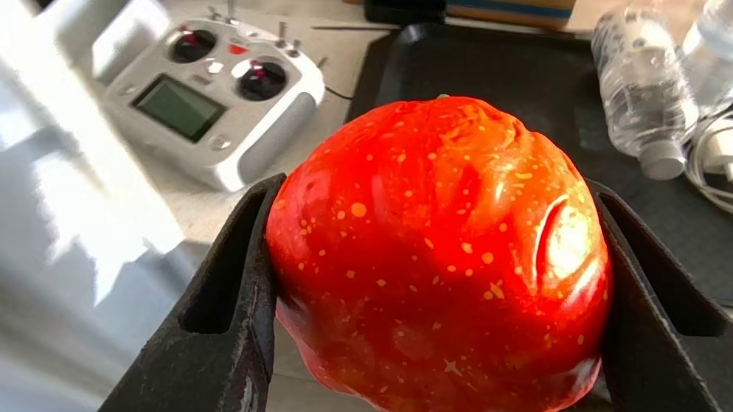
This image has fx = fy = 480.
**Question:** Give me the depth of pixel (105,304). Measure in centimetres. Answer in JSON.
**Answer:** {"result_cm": 22.2}

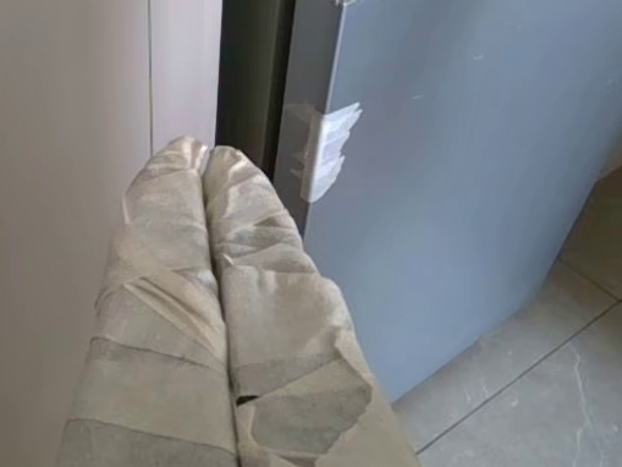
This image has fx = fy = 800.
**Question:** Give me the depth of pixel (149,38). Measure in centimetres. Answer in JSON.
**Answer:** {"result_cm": 55.5}

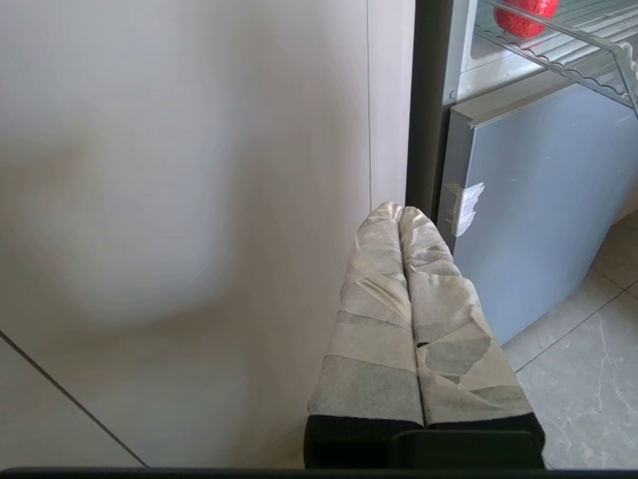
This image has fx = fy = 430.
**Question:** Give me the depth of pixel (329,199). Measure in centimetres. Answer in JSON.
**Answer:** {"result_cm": 58.2}

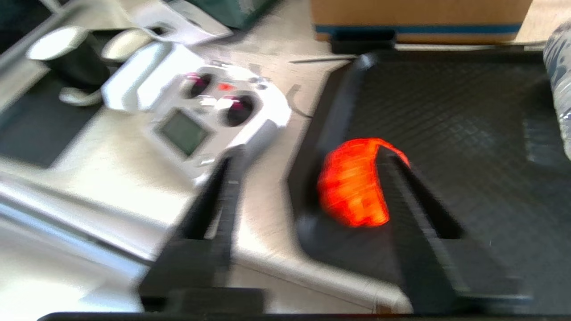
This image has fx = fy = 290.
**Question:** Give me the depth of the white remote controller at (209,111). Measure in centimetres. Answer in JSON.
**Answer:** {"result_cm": 37.9}

